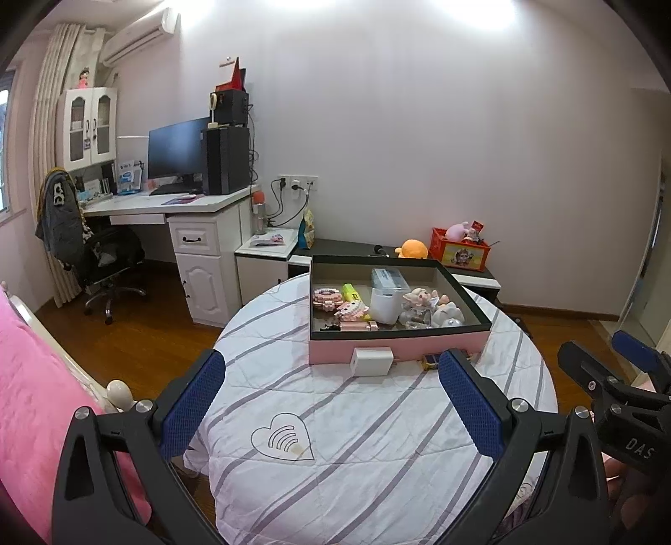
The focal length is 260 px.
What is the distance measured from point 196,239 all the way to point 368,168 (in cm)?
101.2

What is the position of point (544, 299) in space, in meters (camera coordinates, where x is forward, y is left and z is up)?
(1.576, -1.766, -0.191)

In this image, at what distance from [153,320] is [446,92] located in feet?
7.457

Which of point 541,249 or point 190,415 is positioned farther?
point 541,249

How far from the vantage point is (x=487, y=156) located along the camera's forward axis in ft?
4.043

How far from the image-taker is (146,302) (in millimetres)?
1512

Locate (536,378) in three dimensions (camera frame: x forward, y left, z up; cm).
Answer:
(29.5, -33.6, -16.7)

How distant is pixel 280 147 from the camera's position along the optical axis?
1.389m

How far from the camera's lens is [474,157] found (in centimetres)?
125.3

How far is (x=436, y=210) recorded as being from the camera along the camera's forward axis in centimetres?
144.5

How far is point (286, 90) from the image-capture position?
1.215 meters

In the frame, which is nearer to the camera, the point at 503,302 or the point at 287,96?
the point at 287,96

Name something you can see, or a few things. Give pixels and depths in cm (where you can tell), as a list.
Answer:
- office chair (109,260): 121.5 cm
- white cup (386,305): 39.7 cm
- striped cloth (369,439): 23.8 cm
- monitor (180,154): 130.8 cm
- pink bed (29,402)
- white charger block (373,361): 31.4 cm

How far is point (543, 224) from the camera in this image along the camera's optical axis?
4.381ft

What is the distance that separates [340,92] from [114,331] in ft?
6.597

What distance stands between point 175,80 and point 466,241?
2247 millimetres

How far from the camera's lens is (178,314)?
1458 millimetres

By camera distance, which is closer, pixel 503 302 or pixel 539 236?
pixel 539 236
